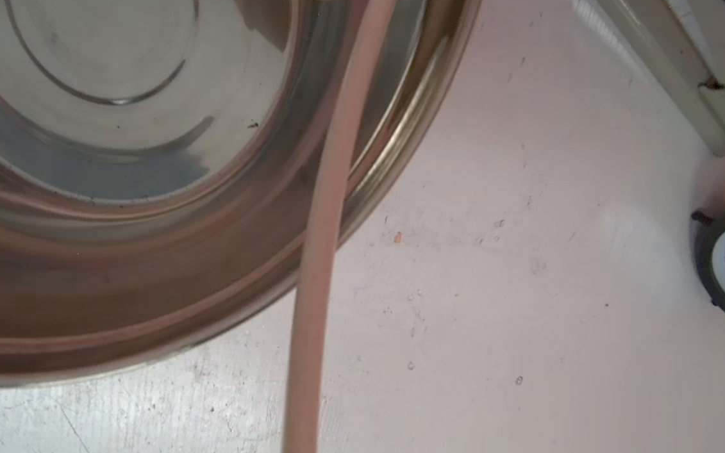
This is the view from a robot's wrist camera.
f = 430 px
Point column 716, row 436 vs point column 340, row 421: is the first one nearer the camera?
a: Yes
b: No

b

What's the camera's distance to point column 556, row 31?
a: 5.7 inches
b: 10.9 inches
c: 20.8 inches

b

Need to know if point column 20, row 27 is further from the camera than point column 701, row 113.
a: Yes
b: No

b

